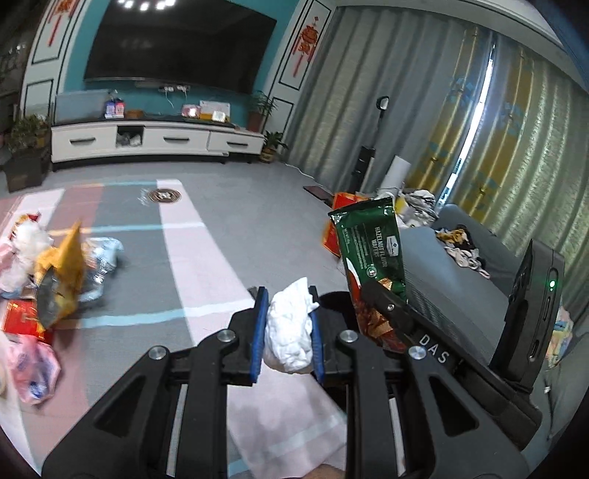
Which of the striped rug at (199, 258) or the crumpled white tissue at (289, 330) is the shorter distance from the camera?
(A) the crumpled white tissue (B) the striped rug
(A) the crumpled white tissue
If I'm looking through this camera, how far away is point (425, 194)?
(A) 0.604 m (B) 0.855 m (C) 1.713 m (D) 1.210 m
(D) 1.210 m
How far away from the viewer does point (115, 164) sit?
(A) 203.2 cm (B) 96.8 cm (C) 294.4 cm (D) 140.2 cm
(D) 140.2 cm
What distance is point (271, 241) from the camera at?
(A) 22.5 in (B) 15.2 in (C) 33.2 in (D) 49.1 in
(D) 49.1 in
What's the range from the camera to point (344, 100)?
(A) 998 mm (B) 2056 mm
(B) 2056 mm
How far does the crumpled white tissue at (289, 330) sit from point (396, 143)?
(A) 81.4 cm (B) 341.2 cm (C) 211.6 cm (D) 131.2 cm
(C) 211.6 cm
